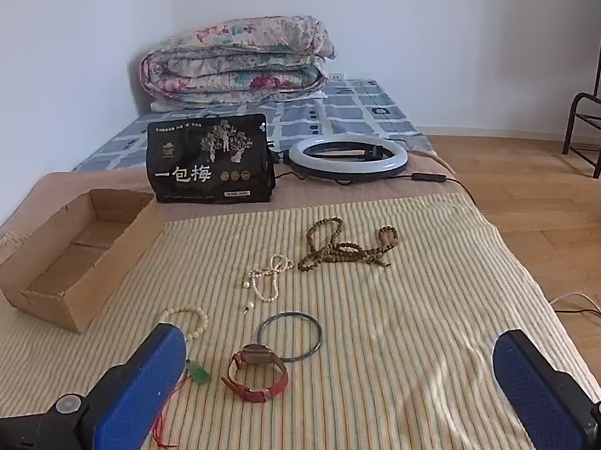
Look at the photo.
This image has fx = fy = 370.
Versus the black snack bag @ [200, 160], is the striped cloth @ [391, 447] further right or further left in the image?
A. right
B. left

A

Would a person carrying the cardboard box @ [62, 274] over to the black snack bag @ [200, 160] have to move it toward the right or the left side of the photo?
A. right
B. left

A

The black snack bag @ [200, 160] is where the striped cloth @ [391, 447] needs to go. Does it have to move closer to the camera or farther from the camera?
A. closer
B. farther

B

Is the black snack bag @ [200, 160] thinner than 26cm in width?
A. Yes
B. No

A

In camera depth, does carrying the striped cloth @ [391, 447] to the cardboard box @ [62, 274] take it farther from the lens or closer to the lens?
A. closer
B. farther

B

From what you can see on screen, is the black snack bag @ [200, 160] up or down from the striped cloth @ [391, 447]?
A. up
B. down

A

